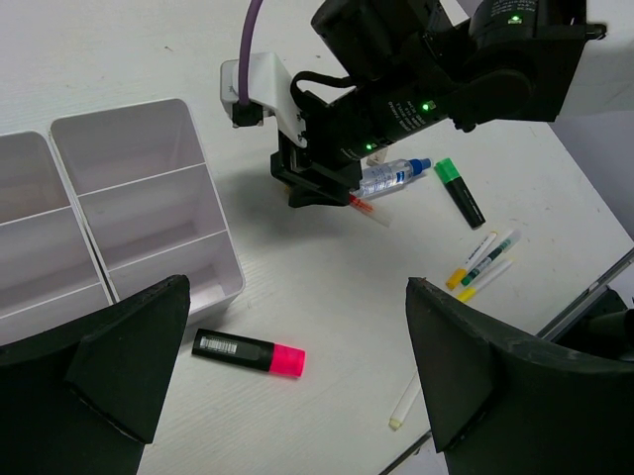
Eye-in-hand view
To reach the pink-tipped black highlighter, the hand has to go left.
The pink-tipped black highlighter appears at a camera distance of 14 inches.
